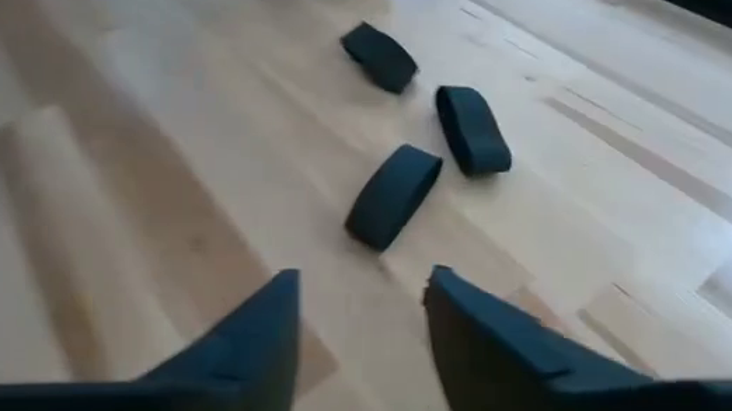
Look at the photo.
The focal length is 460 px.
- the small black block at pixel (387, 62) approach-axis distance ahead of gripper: 17 centimeters
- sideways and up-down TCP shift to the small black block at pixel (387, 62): right by 2 centimeters / up by 4 centimeters
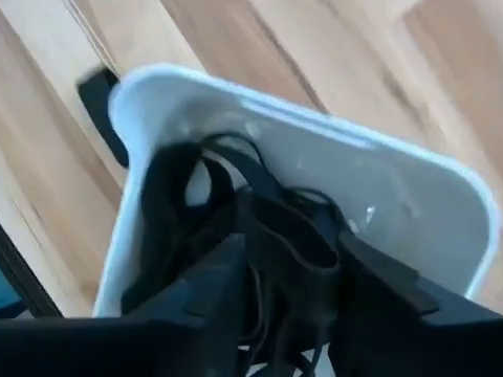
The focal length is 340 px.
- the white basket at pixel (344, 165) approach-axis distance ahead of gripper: 8 centimeters
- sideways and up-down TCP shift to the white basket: right by 3 centimeters / up by 0 centimeters
